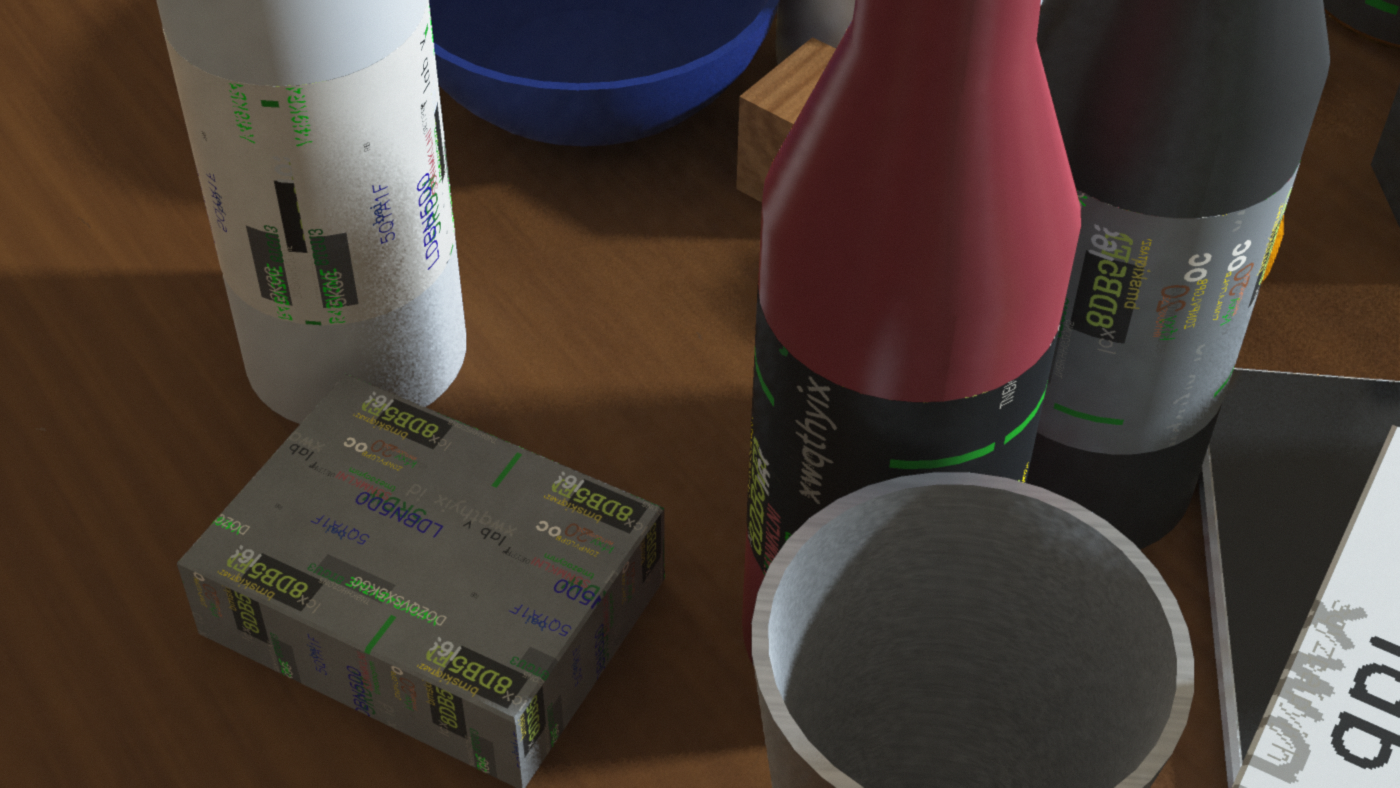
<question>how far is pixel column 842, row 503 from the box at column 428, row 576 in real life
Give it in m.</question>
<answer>0.118 m</answer>
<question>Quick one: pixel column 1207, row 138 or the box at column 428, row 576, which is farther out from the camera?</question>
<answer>the box at column 428, row 576</answer>
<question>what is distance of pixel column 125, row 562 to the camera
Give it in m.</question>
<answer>0.476 m</answer>
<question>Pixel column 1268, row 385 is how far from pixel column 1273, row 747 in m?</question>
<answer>0.271 m</answer>
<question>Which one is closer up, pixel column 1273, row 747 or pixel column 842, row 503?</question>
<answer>pixel column 1273, row 747</answer>
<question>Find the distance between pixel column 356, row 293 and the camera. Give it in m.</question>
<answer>0.469 m</answer>
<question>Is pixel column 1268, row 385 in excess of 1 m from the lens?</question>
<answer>nope</answer>
